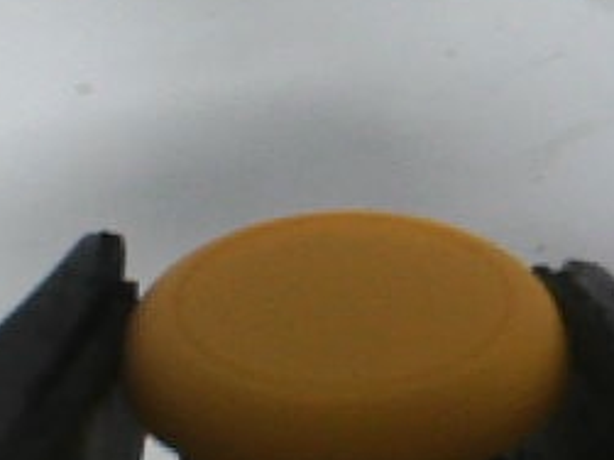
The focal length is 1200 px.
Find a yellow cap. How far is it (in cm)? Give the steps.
Position in the image: (338, 363)
Opposite edges: (125, 363), (566, 363)
Apparent size = 566 − 125 = 441 px
Actual size ≈ 3.8 cm
Distance = focal length × actual size / apparent size = 1200 × 3.8 / 441 = 10.3 cm
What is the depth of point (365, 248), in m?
0.12
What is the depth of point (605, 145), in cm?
21.0
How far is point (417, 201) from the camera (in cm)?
21.0
